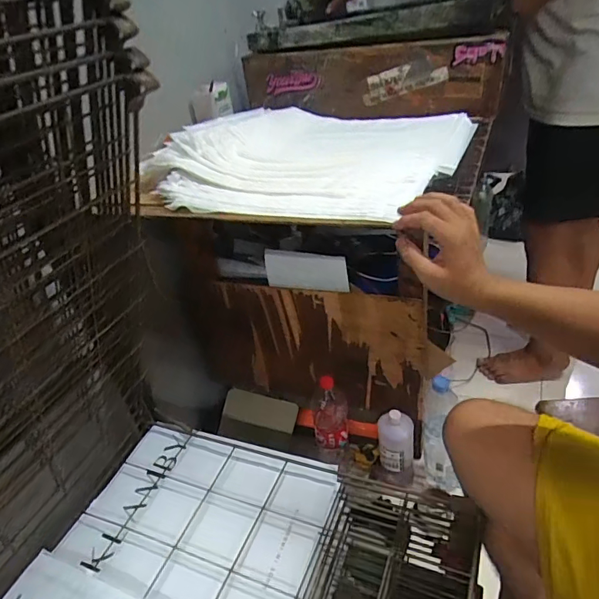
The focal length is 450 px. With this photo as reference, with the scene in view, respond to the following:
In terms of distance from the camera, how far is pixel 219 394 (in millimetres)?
1238

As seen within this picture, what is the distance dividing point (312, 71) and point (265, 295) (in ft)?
1.853

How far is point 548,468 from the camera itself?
49.1 centimetres

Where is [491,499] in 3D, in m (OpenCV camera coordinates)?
(0.250, 0.261, 0.586)

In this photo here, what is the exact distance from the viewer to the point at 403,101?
100.9 centimetres

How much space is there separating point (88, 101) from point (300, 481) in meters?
0.629

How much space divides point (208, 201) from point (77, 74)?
0.924ft

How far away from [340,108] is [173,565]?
997mm

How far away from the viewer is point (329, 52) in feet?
3.315

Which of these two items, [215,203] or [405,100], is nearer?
[215,203]

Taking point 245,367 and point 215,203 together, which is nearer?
point 215,203

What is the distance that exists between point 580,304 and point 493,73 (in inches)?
25.90

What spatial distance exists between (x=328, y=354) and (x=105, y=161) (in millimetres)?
660

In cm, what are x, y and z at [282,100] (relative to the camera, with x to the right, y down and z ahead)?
(-4.2, -49.9, 112.4)

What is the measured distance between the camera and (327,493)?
731 millimetres

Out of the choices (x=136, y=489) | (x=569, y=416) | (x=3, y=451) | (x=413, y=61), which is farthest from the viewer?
(x=569, y=416)

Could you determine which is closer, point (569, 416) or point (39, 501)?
point (39, 501)

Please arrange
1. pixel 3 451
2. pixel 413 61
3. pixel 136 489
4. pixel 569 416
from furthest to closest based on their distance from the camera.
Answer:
pixel 569 416 > pixel 413 61 > pixel 136 489 > pixel 3 451

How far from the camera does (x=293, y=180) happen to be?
75.2 centimetres

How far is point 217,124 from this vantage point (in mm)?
849

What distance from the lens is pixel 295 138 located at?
913 mm

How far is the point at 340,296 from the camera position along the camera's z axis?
3.085 ft

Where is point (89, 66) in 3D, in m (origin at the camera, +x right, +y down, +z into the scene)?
(-0.219, -0.243, 0.468)
